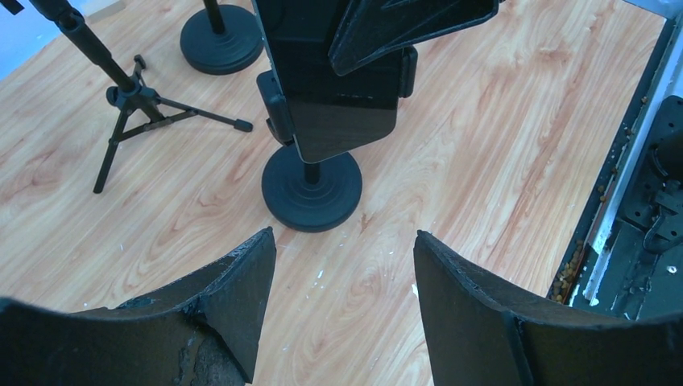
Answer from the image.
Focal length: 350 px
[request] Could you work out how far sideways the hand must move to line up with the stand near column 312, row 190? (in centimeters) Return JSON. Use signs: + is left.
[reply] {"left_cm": 3.8}
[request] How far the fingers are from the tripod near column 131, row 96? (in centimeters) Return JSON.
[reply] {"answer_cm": 32.7}
